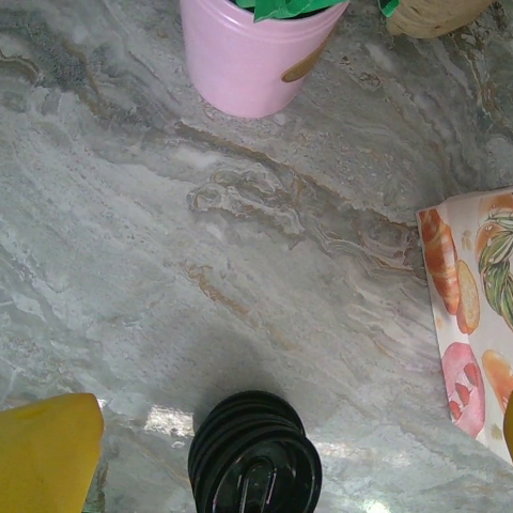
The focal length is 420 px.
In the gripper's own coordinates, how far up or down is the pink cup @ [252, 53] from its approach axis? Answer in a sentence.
Move the gripper 7.4 centimetres up.

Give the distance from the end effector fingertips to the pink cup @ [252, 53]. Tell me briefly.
Approximately 22.7 centimetres.

